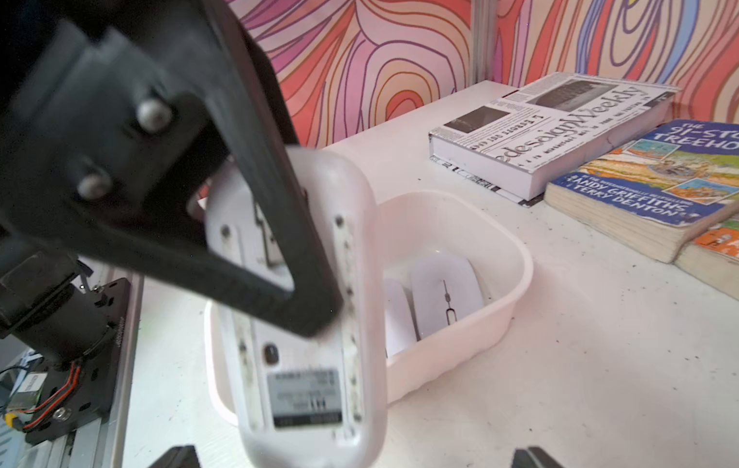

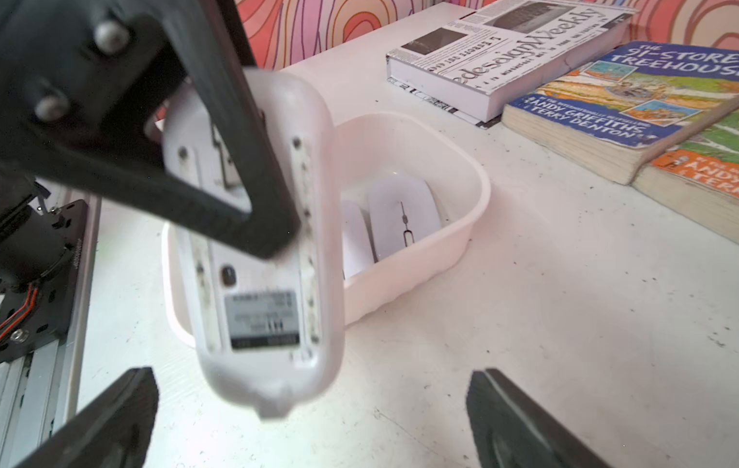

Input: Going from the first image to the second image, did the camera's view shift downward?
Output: yes
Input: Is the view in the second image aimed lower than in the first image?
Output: yes
